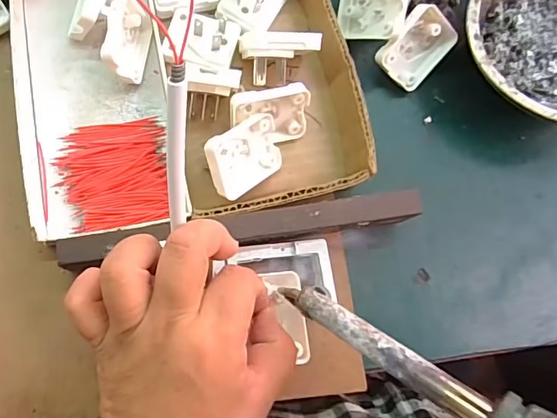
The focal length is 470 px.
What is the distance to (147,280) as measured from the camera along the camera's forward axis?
216mm

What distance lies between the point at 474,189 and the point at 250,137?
6.19 inches

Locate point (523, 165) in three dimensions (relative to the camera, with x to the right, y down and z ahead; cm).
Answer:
(15.8, -3.1, 35.2)

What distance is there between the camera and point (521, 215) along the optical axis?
1.136 feet

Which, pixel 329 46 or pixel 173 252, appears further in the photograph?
pixel 329 46

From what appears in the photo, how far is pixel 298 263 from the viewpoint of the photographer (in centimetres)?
30.5

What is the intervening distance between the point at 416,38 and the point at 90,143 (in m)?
0.23

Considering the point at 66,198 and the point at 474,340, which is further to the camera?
the point at 474,340

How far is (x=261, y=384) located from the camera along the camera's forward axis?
236 millimetres

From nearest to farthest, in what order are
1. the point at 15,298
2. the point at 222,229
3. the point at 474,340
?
the point at 222,229 → the point at 15,298 → the point at 474,340

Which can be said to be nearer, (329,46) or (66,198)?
(66,198)

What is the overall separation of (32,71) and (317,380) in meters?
0.26

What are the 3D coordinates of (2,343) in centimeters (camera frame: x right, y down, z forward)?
(-16.1, 7.9, 26.0)

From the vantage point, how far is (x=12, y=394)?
257 millimetres

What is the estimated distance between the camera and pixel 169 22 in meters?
0.30

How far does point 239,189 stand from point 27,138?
136 millimetres

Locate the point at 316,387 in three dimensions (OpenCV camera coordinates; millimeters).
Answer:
(19, 102, 296)

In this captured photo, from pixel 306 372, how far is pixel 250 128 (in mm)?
146

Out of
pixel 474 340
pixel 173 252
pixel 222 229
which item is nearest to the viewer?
pixel 173 252

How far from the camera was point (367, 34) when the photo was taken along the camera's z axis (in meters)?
0.34

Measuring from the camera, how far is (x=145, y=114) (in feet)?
0.98

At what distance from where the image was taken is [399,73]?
0.34 meters

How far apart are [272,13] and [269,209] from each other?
0.460 ft
